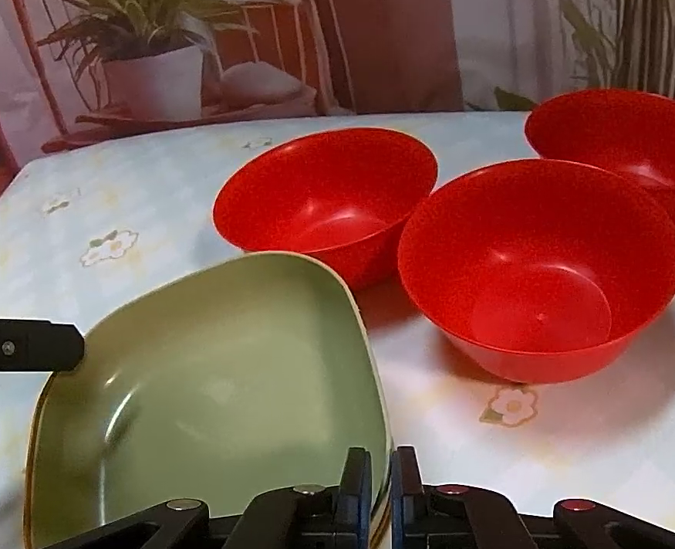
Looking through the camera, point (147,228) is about 0.411 m away.
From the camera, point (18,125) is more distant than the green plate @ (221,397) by 0.527 m.
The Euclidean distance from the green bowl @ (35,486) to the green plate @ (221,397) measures 0.079 m.
